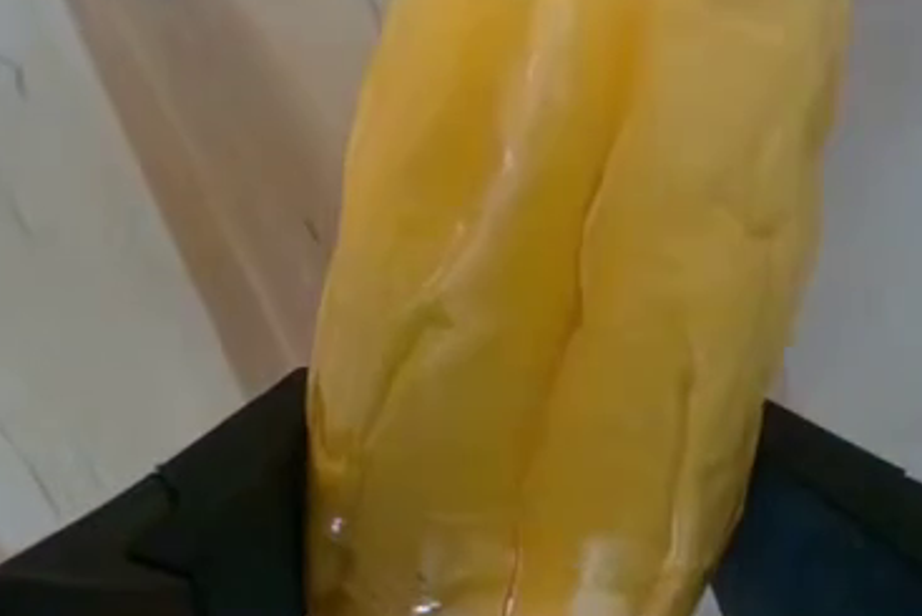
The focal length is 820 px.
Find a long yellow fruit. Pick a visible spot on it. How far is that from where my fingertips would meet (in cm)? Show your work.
Where the fingertips would meet: at (504, 406), depth ≈ 11.0 cm
Long yellow fruit: at (586, 235), depth ≈ 6.4 cm
Forward = object depth - fingertip depth = 6.4 - 11.0 = -4.6 cm
Right of the fingertips ≈ 0.2 cm
Down from the fingertips ≈ -2.1 cm
Total distance = sqrt(forward^2 + right^2 + down^2) = sqrt((-4.6)^2 + 0.2^2 + (-2.1)^2) = 5.1 cm
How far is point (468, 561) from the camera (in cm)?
7.1
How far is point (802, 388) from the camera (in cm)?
15.2
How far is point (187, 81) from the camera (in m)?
0.109
